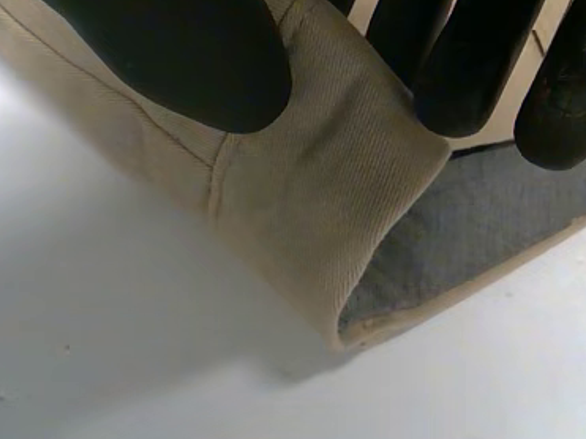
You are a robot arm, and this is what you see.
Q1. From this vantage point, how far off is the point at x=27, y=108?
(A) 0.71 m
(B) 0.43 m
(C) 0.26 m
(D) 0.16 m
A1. D

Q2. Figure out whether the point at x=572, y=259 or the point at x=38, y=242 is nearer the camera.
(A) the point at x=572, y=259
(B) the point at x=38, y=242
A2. B

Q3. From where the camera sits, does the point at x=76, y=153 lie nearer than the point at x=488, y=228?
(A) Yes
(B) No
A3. A

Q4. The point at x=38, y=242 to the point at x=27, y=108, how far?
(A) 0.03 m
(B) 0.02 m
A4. A

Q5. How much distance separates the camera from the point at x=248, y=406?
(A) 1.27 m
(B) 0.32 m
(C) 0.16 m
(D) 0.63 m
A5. C

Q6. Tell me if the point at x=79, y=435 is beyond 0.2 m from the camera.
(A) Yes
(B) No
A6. B

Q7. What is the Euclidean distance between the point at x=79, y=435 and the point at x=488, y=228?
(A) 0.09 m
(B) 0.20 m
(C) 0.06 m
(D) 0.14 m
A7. D

